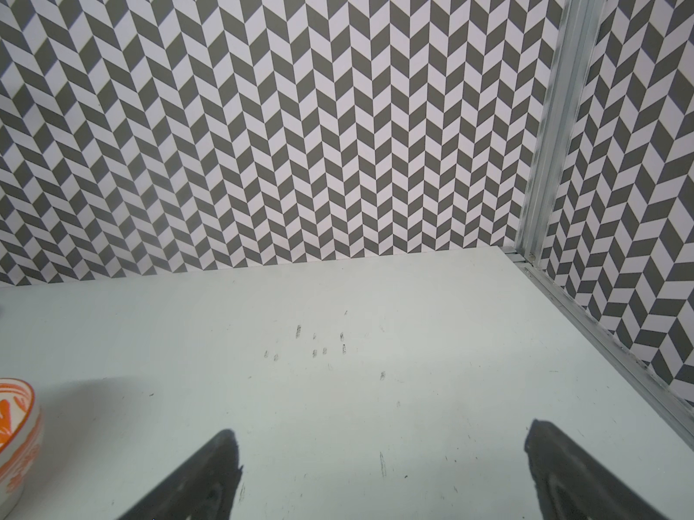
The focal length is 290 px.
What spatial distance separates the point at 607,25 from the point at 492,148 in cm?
16.6

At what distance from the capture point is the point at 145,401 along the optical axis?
0.262 metres

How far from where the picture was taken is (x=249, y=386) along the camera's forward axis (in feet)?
0.880

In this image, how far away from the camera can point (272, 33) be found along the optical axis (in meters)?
0.375

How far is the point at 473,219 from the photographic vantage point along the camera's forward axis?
0.486 metres

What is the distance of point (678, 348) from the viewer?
265 millimetres

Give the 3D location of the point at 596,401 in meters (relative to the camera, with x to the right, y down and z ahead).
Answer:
(0.211, 0.112, 0.231)

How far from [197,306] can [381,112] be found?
1.139 ft

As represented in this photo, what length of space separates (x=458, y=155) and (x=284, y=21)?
286mm

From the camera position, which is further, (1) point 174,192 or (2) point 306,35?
(1) point 174,192

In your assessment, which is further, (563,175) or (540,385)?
(563,175)

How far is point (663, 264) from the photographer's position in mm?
276

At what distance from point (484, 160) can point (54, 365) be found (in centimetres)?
58.1

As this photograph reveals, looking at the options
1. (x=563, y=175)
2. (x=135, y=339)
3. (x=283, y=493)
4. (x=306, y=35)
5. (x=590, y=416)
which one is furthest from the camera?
(x=563, y=175)

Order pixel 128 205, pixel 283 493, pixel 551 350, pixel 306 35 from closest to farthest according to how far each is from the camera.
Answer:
pixel 283 493 < pixel 551 350 < pixel 306 35 < pixel 128 205

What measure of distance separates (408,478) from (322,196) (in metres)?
0.364

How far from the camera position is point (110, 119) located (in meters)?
0.410

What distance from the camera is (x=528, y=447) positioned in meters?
0.085

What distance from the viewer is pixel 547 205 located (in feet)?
1.457

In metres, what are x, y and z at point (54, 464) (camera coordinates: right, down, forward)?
(-0.211, 0.138, 0.219)

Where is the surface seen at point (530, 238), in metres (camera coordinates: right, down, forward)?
(0.308, -0.033, 0.472)

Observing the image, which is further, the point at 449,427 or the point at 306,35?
the point at 306,35

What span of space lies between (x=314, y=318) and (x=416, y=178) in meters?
0.261
